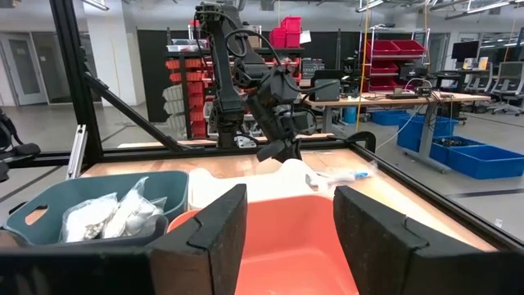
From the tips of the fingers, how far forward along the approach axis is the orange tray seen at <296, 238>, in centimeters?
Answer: approximately 21.8 centimeters
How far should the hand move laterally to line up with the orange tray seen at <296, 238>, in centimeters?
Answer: 3.9 centimeters to the right
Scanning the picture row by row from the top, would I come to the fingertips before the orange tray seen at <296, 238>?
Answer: yes
